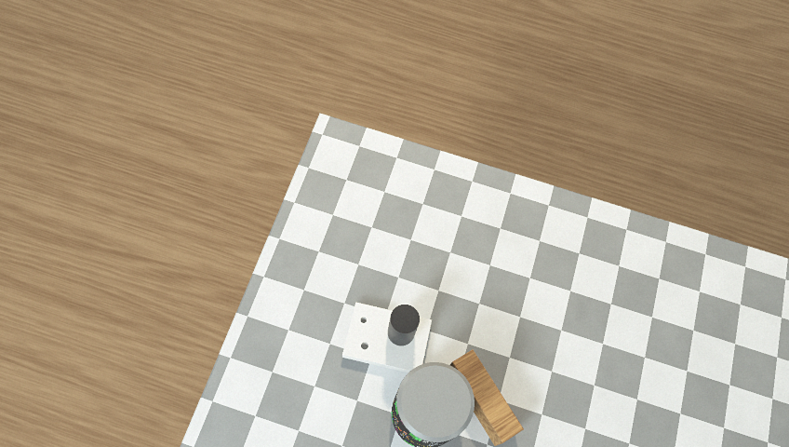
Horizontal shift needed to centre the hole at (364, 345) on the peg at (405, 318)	43 millimeters
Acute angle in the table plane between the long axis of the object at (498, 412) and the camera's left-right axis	59 degrees
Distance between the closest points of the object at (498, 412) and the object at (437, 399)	9 millimeters
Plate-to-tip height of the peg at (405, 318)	63 millimeters
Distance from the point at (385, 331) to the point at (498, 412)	149 millimeters
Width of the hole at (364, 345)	8 millimeters
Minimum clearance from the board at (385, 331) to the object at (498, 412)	28 millimeters
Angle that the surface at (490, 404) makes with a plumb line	90 degrees
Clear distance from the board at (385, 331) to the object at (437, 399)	4 millimeters
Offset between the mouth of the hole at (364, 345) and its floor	11 millimeters
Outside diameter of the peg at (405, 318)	31 millimeters
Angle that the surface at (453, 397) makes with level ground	0 degrees
